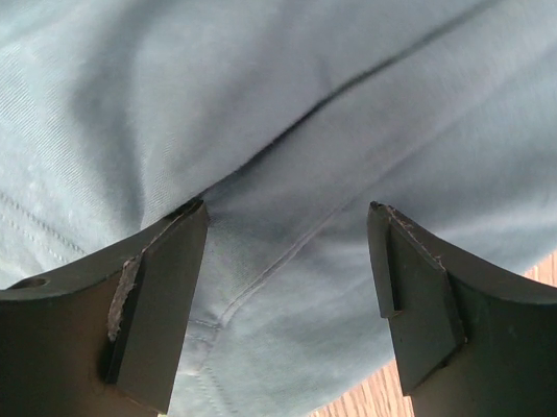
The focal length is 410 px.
Q1. Fingertips to the grey cloth at x=294, y=72, what's the distance?
A1. approximately 2.0 in

